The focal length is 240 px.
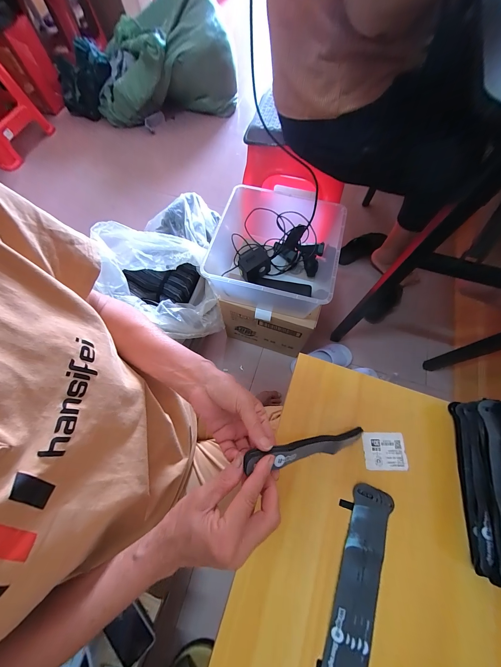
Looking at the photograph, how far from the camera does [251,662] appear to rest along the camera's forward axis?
276mm

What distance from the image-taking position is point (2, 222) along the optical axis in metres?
0.176

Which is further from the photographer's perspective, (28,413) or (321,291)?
(321,291)

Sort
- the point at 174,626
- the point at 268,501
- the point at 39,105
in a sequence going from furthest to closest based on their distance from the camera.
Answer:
the point at 39,105, the point at 174,626, the point at 268,501

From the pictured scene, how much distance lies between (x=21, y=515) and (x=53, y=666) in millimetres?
179

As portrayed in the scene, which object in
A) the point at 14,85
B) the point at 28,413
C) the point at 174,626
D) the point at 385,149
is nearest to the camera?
the point at 28,413

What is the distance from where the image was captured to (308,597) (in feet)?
0.954

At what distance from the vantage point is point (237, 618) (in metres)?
0.292

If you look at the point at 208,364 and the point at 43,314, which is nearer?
the point at 43,314

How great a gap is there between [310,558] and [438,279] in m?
1.105

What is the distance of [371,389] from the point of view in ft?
1.202

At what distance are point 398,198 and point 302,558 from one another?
54.85 inches

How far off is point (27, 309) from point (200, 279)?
2.034 ft

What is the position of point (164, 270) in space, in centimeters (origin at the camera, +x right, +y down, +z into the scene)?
(-25.9, -19.1, 73.0)

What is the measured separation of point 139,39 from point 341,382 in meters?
2.111

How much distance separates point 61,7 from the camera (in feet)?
4.572

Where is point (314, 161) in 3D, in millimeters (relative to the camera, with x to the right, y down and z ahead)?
(166, -446, 628)

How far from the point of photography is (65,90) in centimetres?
150.3

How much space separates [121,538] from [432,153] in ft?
3.014

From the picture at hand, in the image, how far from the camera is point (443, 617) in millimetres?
303

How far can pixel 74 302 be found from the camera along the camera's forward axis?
0.708 feet

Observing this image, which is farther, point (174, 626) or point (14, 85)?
point (14, 85)

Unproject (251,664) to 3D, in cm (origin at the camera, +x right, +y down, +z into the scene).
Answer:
(0.2, 37.7, 27.5)
